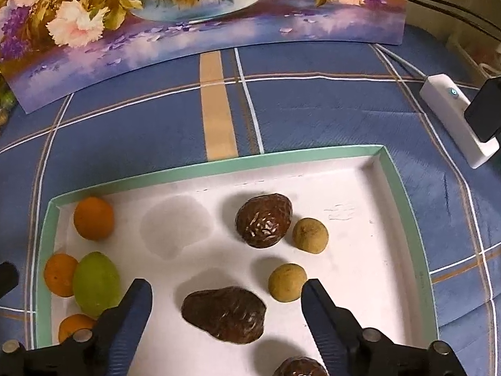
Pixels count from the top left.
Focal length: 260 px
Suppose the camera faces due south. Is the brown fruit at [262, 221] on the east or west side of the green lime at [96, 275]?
west
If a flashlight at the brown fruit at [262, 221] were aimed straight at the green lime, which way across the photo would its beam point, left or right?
left
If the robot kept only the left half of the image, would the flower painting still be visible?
yes
